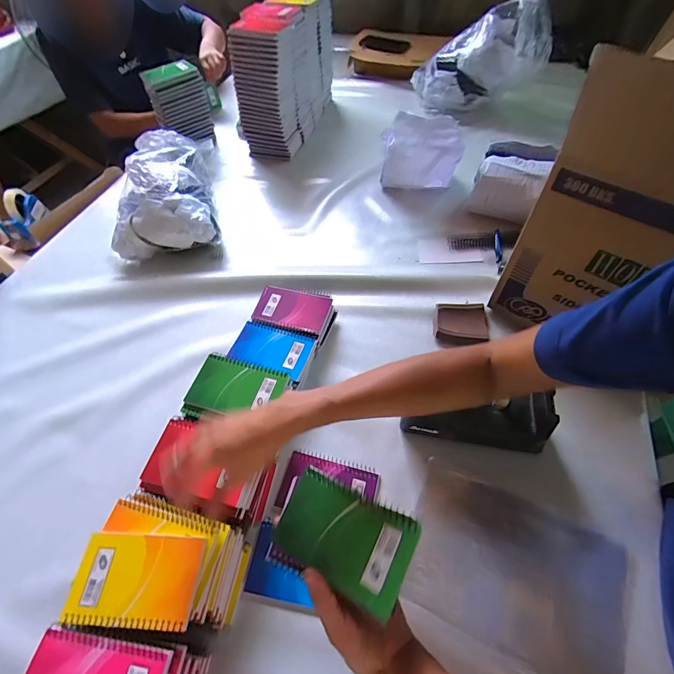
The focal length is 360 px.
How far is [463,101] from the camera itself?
112.6 centimetres

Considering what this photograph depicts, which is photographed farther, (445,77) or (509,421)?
(445,77)

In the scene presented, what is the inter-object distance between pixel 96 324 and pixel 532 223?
0.786 meters

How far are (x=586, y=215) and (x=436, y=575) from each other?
490 mm

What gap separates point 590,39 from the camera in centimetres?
131.9

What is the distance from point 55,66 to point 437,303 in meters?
1.425

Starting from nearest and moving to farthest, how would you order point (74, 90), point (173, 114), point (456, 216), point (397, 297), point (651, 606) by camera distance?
1. point (651, 606)
2. point (397, 297)
3. point (456, 216)
4. point (173, 114)
5. point (74, 90)

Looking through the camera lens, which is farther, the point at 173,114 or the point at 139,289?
the point at 173,114

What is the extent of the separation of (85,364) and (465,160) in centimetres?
95.1

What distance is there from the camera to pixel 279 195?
3.273 feet

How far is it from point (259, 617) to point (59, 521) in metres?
0.314

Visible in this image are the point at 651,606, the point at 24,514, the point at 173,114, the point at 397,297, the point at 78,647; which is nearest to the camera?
the point at 78,647

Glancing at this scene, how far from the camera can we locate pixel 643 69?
29.4 centimetres

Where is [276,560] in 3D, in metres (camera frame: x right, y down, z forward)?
(-0.060, 0.222, 0.359)

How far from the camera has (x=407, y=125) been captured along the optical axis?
0.793 meters

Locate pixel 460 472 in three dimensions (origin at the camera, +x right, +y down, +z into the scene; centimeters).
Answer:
(17.5, 19.2, 51.1)

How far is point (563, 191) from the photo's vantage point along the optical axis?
46.1 cm

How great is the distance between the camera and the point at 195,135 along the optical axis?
108.3 centimetres

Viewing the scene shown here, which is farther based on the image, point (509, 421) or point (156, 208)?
point (156, 208)

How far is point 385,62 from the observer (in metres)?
1.307

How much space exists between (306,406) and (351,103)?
1.275 m

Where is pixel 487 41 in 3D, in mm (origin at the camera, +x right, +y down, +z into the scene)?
(421, -829, 1012)

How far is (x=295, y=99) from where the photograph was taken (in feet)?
3.298
